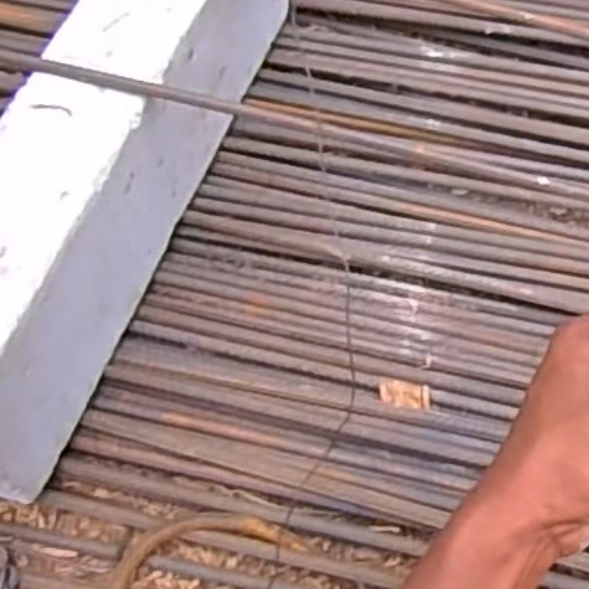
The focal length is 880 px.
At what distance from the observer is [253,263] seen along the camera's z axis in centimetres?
89.2

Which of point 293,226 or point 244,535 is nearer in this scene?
point 244,535

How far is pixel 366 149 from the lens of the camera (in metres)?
0.940

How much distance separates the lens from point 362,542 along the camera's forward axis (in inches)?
31.27

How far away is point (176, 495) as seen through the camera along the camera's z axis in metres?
0.820

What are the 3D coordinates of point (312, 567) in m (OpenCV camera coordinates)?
(0.018, 0.242, 0.786)

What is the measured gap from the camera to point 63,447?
2.586ft

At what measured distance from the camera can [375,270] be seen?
2.881 feet

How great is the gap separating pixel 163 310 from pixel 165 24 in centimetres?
26.7

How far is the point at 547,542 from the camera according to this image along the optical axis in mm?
370

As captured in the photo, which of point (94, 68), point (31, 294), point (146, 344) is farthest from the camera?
point (146, 344)

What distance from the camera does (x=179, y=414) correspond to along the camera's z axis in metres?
0.822

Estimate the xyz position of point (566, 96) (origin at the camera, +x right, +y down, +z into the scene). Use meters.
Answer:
(0.311, -0.227, 0.969)

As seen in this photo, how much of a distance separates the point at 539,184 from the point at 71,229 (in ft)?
1.657

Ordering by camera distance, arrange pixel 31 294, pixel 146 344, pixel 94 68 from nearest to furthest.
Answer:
1. pixel 31 294
2. pixel 94 68
3. pixel 146 344

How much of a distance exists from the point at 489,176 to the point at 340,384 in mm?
292

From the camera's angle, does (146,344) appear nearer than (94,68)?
No

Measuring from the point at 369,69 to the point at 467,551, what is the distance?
710mm

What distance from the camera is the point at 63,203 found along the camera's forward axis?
0.674m

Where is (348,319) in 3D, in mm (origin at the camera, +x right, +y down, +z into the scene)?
(55, 24, 855)

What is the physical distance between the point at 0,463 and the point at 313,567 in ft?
0.925

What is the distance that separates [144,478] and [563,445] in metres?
0.536
